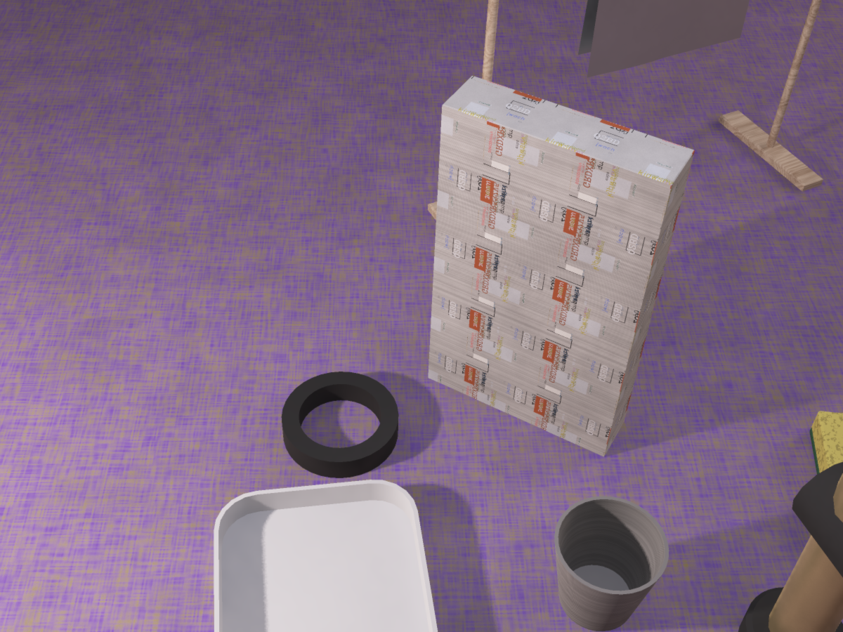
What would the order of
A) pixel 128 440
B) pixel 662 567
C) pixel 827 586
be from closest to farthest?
pixel 827 586 < pixel 662 567 < pixel 128 440

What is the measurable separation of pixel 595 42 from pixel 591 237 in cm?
31.1

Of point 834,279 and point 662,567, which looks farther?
point 834,279

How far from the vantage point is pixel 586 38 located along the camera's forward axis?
1.07m

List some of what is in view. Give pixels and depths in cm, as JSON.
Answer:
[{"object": "box", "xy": [548, 258], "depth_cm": 86.1}]

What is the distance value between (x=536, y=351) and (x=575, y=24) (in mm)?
759

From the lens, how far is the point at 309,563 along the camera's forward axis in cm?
89.0

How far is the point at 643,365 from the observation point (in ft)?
3.49

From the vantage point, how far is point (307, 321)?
3.589ft

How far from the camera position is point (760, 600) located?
2.763ft

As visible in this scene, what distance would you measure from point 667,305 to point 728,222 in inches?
6.64

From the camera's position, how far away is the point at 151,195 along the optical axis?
1.23 metres

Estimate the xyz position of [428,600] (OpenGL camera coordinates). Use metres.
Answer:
(0.006, -0.226, -0.841)

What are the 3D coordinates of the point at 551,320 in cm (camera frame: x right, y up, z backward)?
(11.1, -0.4, -90.4)

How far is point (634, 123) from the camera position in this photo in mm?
1363

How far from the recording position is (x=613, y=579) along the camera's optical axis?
34.91 inches

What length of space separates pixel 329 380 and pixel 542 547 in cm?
25.5

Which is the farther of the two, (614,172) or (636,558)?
(636,558)
